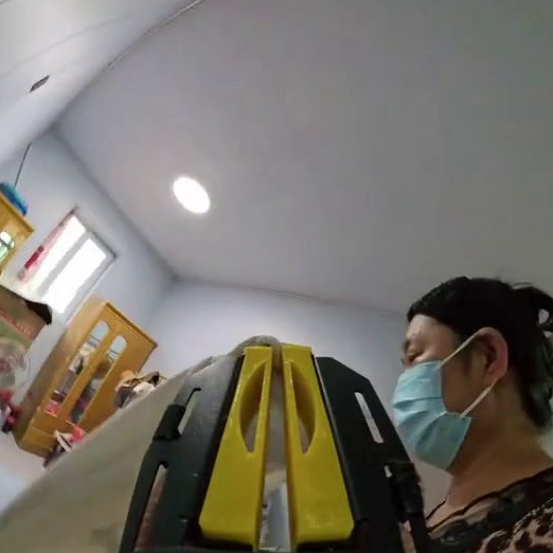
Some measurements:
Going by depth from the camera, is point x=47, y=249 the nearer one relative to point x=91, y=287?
Yes.

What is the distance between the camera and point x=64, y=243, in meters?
3.63

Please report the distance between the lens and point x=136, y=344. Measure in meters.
4.00

